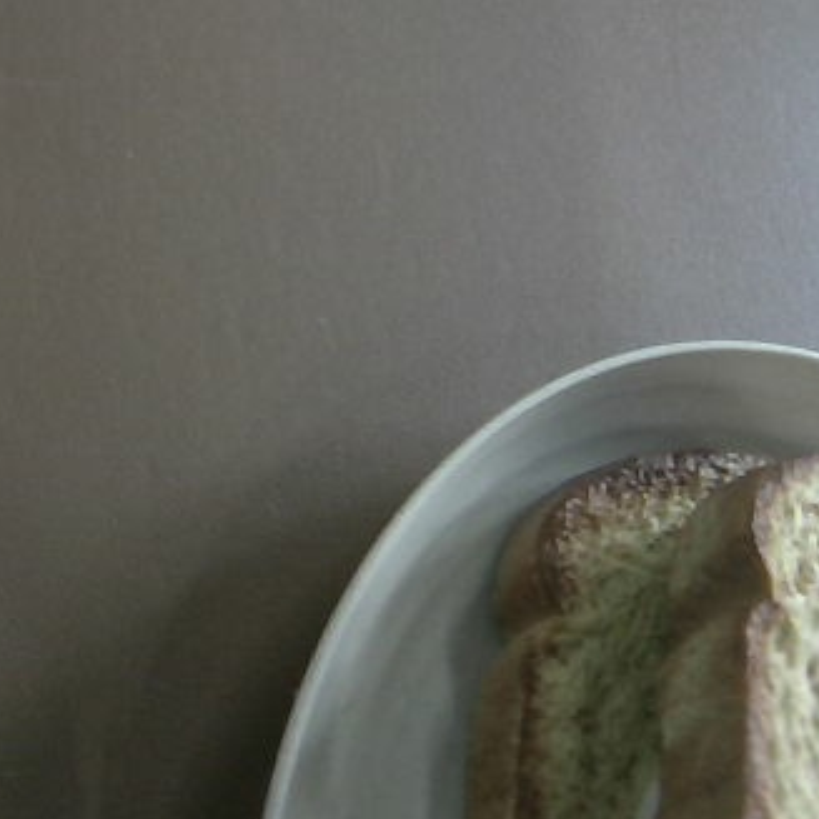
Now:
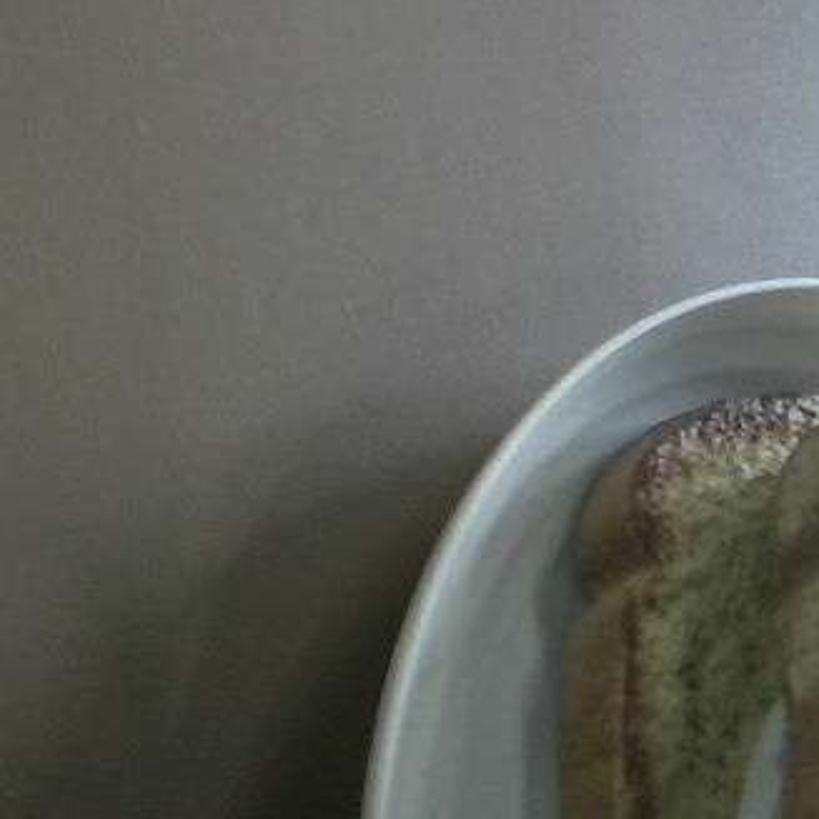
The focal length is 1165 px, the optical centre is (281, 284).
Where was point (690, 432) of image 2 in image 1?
[599, 487]
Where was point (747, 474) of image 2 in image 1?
[655, 528]
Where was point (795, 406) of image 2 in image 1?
[707, 464]
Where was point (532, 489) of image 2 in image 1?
[448, 538]
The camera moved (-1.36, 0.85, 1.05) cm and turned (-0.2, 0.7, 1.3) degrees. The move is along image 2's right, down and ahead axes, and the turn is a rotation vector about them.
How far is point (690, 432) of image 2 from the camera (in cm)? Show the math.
In image 1: (599, 487)
Lens distortion: small
With the camera's turn undone = (599, 487) rotated by (0.2, -0.7, -1.3) degrees = (588, 475)
Parallax in x = 588 − 690 = -102 px
Pixels from centre = 588 − 281 = 307 px
Depth = (focal length × move right − pixels from centre × move ahead) / parallax = (1165 × (-1.36) − 307 × 1.05) / (-102) = (-1584.4 − 322.35) / (-102) = -1906.75 / (-102) = 18.7 cm
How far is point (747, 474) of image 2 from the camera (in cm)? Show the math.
In image 1: (655, 528)
Lens distortion: small
With the camera's turn undone = (655, 528) rotated by (0.2, -0.7, -1.3) degrees = (644, 514)
Parallax in x = 644 − 747 = -103 px
Pixels from centre = 644 − 281 = 363 px
Depth = (focal length × move right − pixels from centre × move ahead) / parallax = (1165 × (-1.36) − 363 × 1.05) / (-103) = (-1584.4 − 381.15) / (-103) = -1965.55 / (-103) = 19.1 cm
